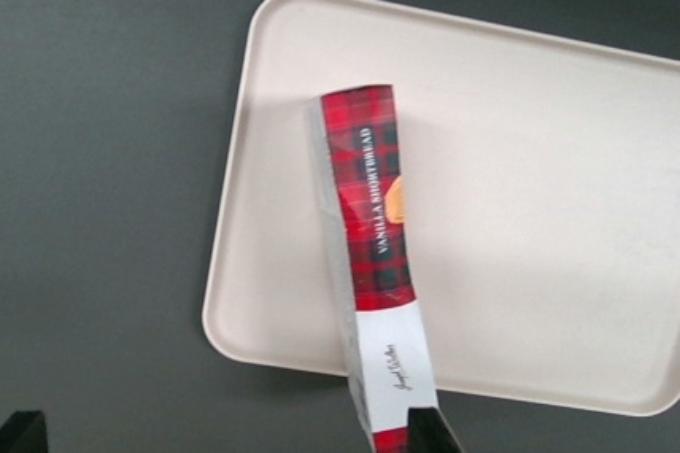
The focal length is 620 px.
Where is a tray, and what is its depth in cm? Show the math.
Location: (550, 209)
Opposite edges: (448, 390), (517, 31)
Span in pixels = √((517 - 448)² + (390 - 31)²) = 366 px
Actual span ≈ 26.5 cm
Depth = focal length · actual span / span in pixels = 620 · 26.5 / 366 = 44.9 cm
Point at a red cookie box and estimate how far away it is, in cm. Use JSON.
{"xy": [375, 237], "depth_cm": 32.7}
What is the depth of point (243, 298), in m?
0.446
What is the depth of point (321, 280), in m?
0.447
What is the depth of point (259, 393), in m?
0.461
